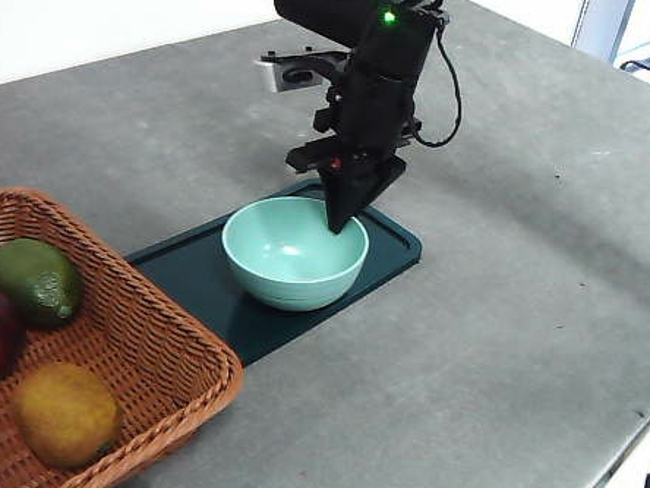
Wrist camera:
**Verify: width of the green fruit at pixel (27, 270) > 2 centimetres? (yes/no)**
yes

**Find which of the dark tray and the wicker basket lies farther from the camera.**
the dark tray

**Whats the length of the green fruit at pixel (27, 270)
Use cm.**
about 7.3 centimetres

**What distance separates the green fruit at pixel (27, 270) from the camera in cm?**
about 48.3 centimetres

